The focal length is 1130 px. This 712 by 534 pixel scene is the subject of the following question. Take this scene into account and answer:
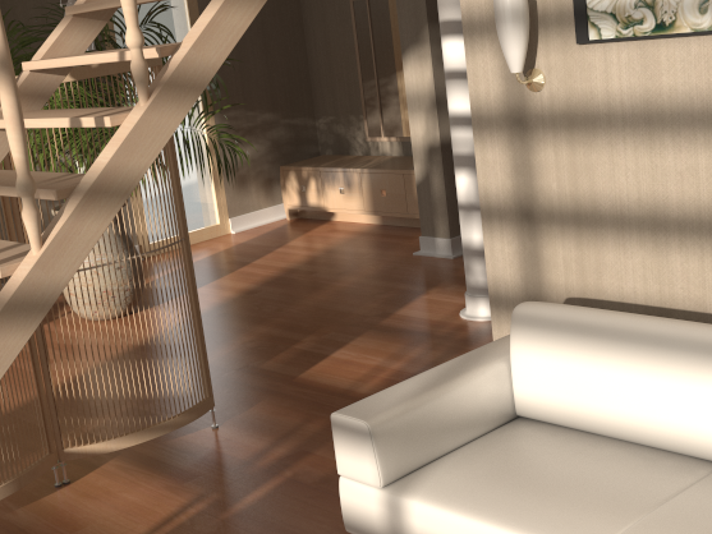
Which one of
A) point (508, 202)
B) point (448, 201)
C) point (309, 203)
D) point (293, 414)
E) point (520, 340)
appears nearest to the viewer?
point (520, 340)

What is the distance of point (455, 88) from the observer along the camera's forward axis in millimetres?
5835

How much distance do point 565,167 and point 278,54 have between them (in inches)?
228

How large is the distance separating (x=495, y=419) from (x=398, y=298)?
3082mm

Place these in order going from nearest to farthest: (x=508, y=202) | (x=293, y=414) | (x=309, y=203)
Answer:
(x=508, y=202) < (x=293, y=414) < (x=309, y=203)

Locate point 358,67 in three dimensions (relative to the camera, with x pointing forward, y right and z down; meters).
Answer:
(9.17, 0.02, -1.61)

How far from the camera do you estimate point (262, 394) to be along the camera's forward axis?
5.32 m

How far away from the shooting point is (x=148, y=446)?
482cm

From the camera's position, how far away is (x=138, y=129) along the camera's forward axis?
317 cm

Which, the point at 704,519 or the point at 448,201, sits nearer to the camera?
the point at 704,519

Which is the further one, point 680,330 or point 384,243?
point 384,243

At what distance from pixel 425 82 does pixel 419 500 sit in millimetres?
4498

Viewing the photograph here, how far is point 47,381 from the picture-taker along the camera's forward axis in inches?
173

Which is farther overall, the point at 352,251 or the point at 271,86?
the point at 271,86

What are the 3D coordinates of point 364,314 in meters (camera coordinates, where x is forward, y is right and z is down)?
(6.42, 0.05, 0.27)

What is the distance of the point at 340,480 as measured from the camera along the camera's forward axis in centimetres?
342

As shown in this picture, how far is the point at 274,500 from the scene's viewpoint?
418 centimetres

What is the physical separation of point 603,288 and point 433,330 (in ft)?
6.94

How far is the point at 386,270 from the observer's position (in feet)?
24.2

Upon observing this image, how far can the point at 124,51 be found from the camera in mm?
3407

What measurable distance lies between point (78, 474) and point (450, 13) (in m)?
2.90

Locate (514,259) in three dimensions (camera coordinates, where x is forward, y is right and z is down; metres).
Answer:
(4.18, 0.57, -0.03)

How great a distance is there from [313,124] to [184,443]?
17.4 feet
